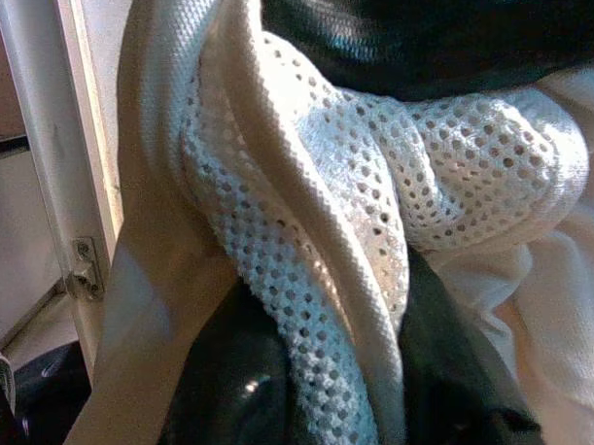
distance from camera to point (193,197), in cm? 6.4 centimetres
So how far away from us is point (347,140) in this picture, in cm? 6.4 centimetres
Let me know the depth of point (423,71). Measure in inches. 2.7 inches
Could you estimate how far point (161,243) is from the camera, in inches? 3.3 inches
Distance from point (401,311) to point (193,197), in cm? 3.8 centimetres
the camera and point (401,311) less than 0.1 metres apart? yes
